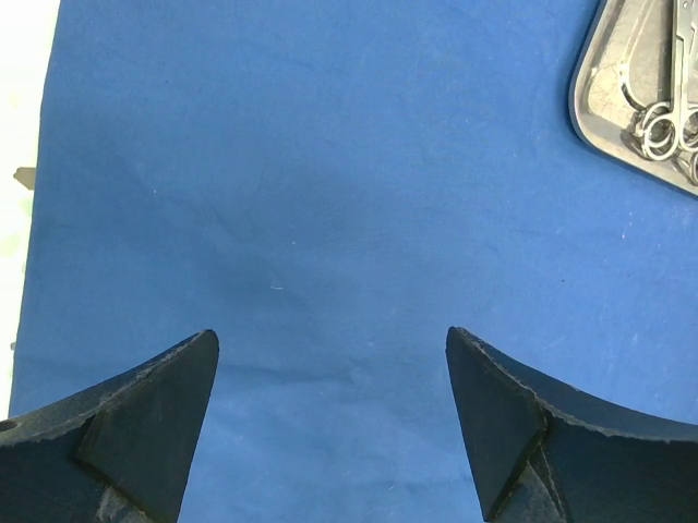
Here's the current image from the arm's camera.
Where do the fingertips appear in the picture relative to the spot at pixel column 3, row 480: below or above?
Above.

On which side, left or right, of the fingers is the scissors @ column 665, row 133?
Right.

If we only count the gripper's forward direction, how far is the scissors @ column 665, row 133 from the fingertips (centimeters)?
Approximately 16.7 cm.

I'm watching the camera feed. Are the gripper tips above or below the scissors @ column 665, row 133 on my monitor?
Below.

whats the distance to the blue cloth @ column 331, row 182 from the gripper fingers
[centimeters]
10.7 cm.

